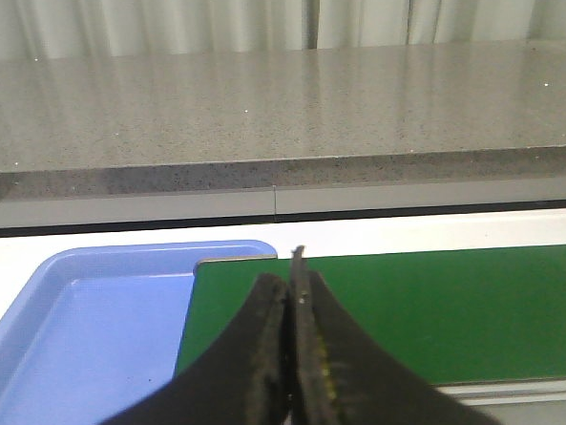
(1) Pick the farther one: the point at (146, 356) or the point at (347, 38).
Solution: The point at (347, 38).
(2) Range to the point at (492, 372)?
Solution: About 33.2 centimeters.
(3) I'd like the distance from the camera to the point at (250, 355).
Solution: About 7.5 centimeters.
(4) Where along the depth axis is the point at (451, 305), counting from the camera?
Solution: About 38.9 centimeters.
